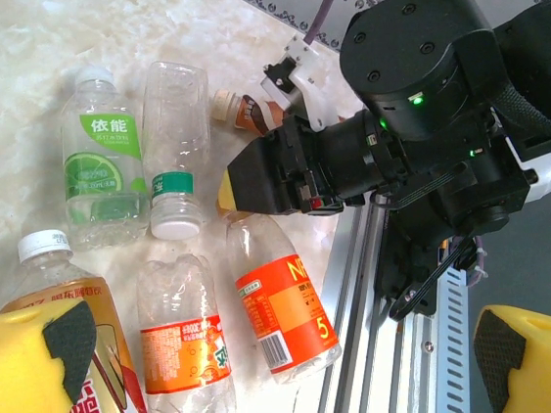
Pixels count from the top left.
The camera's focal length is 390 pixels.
fingertip move to the red-orange label at (182,348) = 66 mm to the left, then 135 mm down, then 106 mm forward.
the orange-labelled bottle at (279,319) lateral offset from jaws = 3 mm to the left.
the green-labelled bottle at (103,163) fingertip range = 240 mm.
the white-capped bottle at (48,256) left/right from fingers = 158 mm to the left.
the white-capped bottle at (48,256) forward distance from tips along the gripper's pointing direction = 138 mm.
